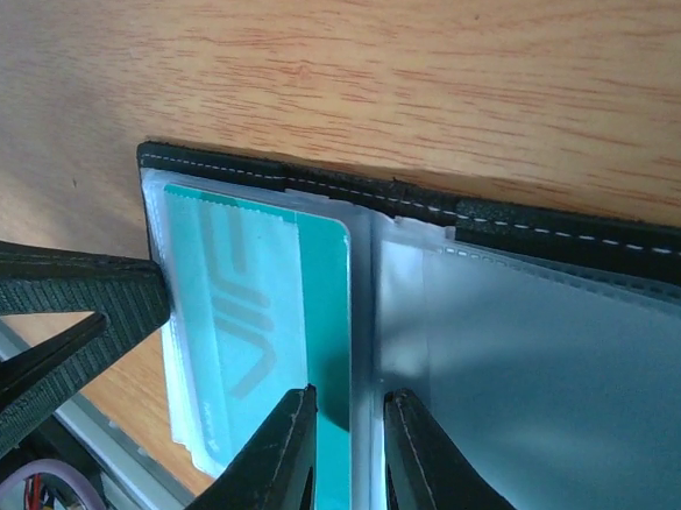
I want to know how far the spot at 80,304 is from the spot at 666,374. Measure in centimeters. Roughly is fine. Format: JSON
Answer: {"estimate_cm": 12}
Find the depth of the spot at 667,388. Measure in centimeters. Roughly is fine. Format: JSON
Answer: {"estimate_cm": 6}
If you measured straight from the spot at 262,327 to the spot at 459,372 with a ruler, what would you get in centimeters? Roughly is fine. Format: JSON
Answer: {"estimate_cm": 4}
Which is closer to the camera if you compare the spot at 459,372 and the spot at 80,304? Format: JSON
Answer: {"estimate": "spot at 459,372"}
Work out whether the spot at 666,374 or the spot at 317,354 is the more distant one. Format: JSON
Answer: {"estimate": "spot at 317,354"}
distance from camera to the spot at 452,287 in centimeters? Roughly is fine. Format: JSON
Answer: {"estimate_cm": 8}
In this picture, how far from the camera is the spot at 262,327 in centimeters? Roughly is fine. Format: JSON
Answer: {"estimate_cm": 10}
